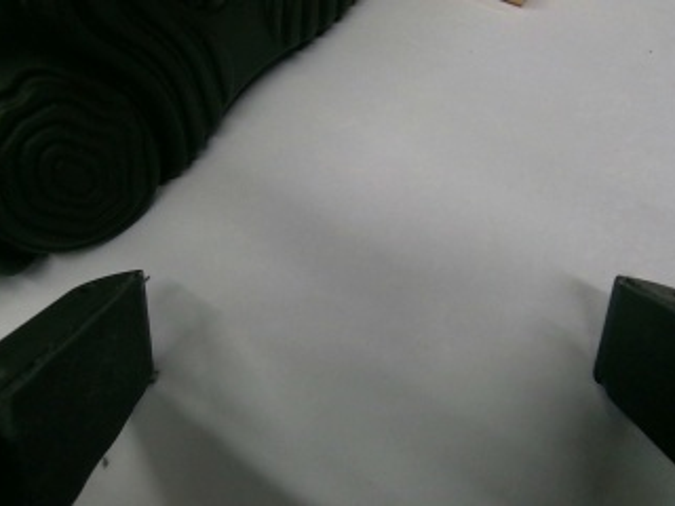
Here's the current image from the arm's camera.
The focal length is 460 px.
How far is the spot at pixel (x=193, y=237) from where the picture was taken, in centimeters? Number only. 11.0
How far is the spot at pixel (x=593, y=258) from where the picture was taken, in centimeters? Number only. 10.9
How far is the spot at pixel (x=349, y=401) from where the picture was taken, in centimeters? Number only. 9.3
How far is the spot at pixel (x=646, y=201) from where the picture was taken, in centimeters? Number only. 11.7
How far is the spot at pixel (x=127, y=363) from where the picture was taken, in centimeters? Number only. 7.5
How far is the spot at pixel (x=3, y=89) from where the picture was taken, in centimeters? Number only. 7.4
